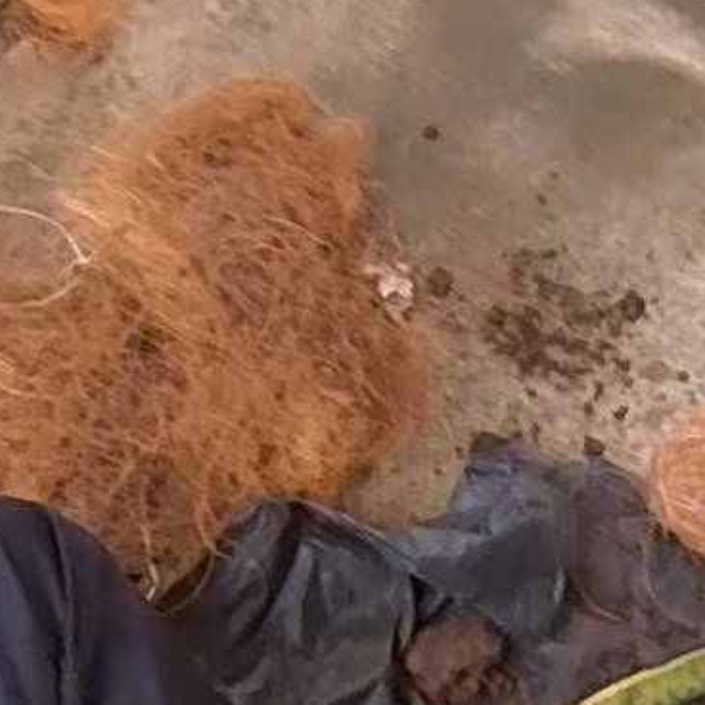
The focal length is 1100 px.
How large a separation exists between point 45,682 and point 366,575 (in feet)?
0.774

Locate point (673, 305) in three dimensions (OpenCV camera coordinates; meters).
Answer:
(0.236, -0.035, 0.810)

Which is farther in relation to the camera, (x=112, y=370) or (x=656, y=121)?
(x=656, y=121)

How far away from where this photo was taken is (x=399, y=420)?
733mm

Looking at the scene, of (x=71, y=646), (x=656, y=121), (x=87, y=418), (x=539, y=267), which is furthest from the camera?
(x=656, y=121)

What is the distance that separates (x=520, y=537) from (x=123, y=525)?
0.823 ft

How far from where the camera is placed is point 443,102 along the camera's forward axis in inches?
35.83

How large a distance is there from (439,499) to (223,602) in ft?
0.519

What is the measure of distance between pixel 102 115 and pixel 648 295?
46.5cm

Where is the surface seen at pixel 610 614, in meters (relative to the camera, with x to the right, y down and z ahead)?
(0.159, 0.162, 0.685)

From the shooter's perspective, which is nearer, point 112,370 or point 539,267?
point 112,370

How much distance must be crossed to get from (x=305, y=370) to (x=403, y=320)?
10.0 centimetres

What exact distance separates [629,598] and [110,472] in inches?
13.30

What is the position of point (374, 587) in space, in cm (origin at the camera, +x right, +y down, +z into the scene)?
(1.3, 14.5, 67.9)

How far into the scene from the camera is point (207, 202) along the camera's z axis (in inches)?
29.77

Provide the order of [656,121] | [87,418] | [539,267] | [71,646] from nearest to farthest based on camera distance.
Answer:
1. [71,646]
2. [87,418]
3. [539,267]
4. [656,121]

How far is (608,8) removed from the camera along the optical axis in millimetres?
983

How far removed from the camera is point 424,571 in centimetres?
63.8

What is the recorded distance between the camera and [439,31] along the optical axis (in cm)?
95.7

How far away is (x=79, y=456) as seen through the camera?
0.704 meters

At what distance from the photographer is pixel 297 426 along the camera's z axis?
698 mm

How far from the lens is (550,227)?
850 mm

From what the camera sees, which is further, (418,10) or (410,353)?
(418,10)
